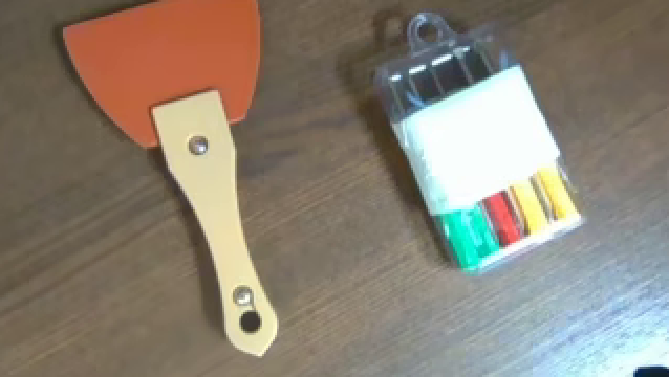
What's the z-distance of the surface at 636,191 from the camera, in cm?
36.8 cm
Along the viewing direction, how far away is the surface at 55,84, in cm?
34.1 cm
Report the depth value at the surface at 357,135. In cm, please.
35.5 cm
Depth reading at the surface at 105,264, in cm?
33.6 cm
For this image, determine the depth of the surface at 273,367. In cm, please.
34.0 cm
